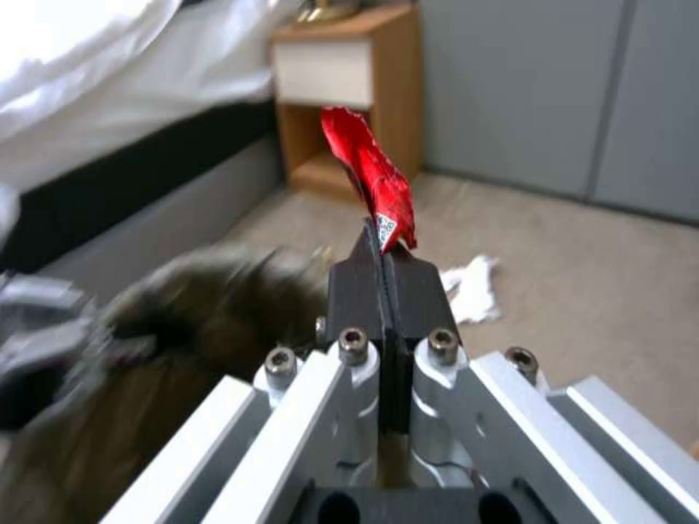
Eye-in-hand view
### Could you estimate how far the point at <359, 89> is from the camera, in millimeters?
986mm

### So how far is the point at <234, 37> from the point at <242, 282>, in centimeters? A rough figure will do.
99cm

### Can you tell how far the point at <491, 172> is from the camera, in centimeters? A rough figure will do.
117cm

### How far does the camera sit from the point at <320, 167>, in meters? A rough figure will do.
1.31m

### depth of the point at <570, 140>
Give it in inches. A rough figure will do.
39in

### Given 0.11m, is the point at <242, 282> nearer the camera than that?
No

